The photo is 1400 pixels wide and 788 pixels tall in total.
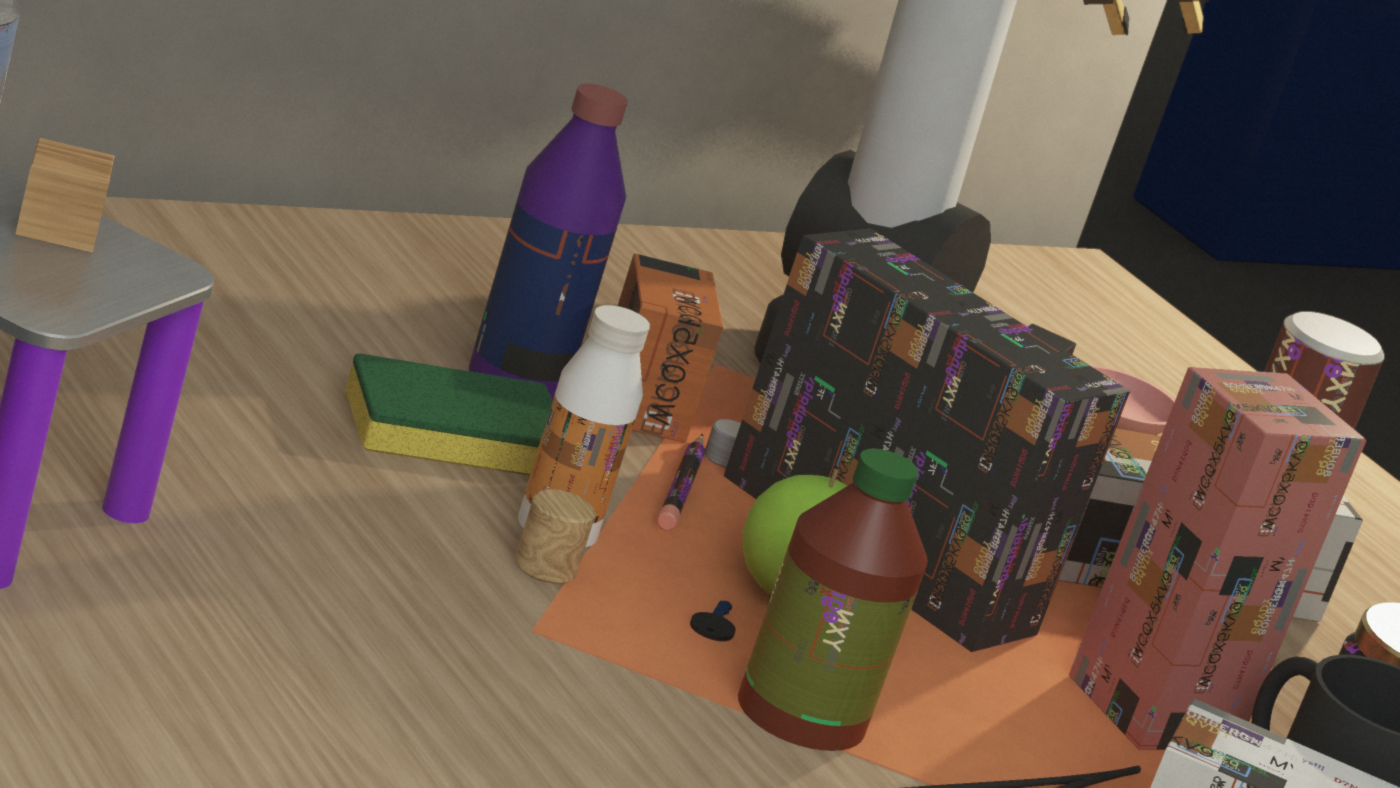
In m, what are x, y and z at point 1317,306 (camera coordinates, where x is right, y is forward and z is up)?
(0.902, 4.789, 0.128)

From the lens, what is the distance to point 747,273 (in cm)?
220.5

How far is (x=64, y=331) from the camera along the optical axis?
4.921 feet

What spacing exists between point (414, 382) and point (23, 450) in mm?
353

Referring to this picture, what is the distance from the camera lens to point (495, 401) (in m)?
1.84

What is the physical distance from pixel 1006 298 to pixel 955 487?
1.788 ft

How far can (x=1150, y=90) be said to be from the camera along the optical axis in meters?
5.56

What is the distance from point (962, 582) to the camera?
5.856 feet

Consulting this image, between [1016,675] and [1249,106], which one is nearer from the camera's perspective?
[1016,675]

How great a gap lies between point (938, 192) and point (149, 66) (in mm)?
491

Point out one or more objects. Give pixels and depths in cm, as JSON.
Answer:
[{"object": "mug", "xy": [1342, 710], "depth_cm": 162.6}, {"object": "marker", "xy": [681, 485], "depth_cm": 184.5}]

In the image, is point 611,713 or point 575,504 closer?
point 611,713

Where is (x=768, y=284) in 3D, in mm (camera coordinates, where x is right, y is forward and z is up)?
(46, 2198, 73)

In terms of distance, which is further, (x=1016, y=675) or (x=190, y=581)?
(x=1016, y=675)

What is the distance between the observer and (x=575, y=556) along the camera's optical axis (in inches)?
67.49

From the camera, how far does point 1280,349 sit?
6.758 feet

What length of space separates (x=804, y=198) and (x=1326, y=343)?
0.34m

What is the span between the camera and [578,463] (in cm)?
173.8
